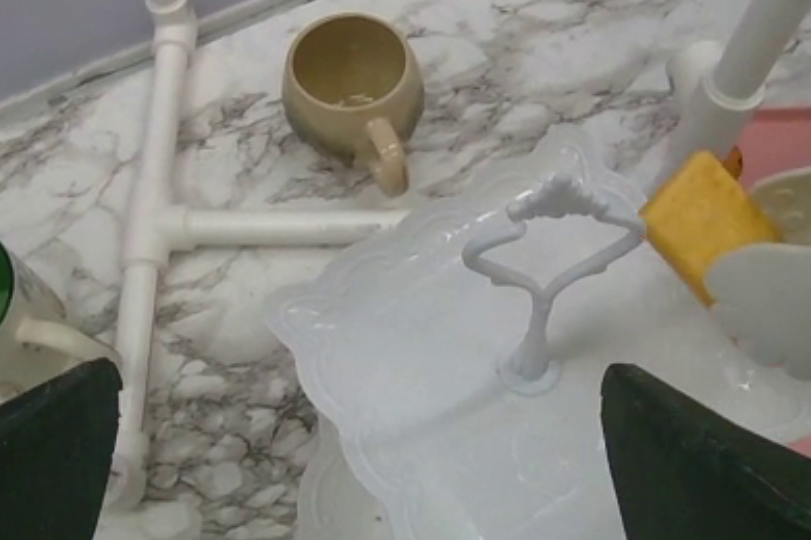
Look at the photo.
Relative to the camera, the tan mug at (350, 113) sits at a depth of 54.8 cm.
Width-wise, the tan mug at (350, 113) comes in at 9.7 cm.
